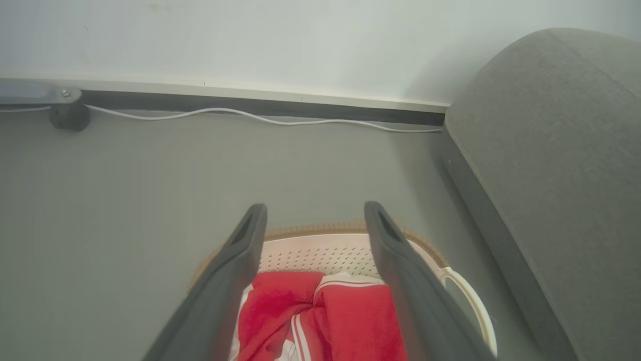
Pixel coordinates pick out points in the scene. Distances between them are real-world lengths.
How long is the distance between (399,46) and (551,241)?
45.2 cm

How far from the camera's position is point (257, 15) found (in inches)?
16.70

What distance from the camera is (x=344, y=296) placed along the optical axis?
0.315 m

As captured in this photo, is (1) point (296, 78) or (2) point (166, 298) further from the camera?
(1) point (296, 78)

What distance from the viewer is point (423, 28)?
48.9 cm

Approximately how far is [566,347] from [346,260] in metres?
0.330

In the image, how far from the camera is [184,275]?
14.79 inches

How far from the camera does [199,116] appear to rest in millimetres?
557

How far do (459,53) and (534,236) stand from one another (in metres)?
0.431

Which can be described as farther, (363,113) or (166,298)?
(363,113)

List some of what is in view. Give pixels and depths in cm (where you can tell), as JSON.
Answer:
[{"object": "clothing", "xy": [350, 321], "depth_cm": 29.7}, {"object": "black caster", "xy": [69, 116], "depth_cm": 44.4}, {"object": "white cable", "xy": [250, 115]}]

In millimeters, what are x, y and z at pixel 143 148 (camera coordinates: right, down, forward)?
(-364, -87, 484)

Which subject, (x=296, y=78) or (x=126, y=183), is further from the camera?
(x=296, y=78)

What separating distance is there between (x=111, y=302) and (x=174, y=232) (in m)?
0.127

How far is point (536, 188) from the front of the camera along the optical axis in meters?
0.356

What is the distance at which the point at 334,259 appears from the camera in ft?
1.175

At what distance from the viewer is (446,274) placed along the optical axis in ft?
0.943

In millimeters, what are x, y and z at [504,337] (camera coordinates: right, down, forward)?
(324, 262, 420)
